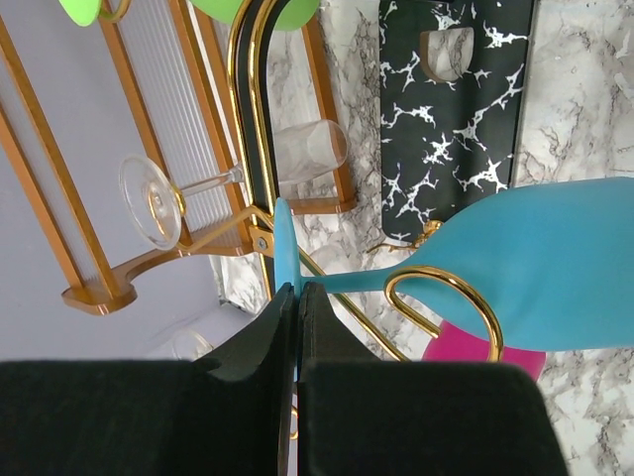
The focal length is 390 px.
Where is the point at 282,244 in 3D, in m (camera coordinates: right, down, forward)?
(-0.016, 0.001, 0.162)

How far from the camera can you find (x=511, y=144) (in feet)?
1.18

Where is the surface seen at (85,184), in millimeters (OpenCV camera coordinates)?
(-304, -75, 498)

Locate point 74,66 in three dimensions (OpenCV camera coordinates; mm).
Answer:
(-282, -202, 440)

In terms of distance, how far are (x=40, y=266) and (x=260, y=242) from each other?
486 millimetres

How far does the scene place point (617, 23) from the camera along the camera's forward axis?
0.30m

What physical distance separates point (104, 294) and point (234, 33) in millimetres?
290

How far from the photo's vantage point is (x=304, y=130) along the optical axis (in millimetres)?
381

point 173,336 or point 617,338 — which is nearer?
point 617,338

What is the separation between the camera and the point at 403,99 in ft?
1.32

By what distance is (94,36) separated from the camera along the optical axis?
441 millimetres

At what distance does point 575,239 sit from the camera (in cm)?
15.1

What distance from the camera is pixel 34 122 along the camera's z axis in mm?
299

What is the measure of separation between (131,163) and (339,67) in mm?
284

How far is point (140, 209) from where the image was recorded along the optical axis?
0.937 ft

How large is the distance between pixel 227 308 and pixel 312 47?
0.58m

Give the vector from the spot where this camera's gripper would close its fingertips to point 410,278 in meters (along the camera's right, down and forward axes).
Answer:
(0.045, -0.004, 0.016)

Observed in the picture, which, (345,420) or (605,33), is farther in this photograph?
(605,33)

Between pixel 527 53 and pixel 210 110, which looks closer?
pixel 527 53

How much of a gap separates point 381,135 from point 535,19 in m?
0.17

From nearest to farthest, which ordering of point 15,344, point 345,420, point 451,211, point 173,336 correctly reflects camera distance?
point 345,420 → point 451,211 → point 15,344 → point 173,336

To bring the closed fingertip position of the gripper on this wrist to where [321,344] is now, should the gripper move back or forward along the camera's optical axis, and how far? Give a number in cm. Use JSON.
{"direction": "back", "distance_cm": 6.4}

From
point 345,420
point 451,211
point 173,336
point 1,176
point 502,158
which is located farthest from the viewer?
point 173,336

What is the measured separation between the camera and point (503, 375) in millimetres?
33

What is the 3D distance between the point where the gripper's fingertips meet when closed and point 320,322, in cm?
5.0

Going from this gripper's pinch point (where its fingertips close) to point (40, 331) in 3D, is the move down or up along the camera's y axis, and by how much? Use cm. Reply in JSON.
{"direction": "down", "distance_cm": 11.0}

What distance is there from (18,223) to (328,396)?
24.06 inches
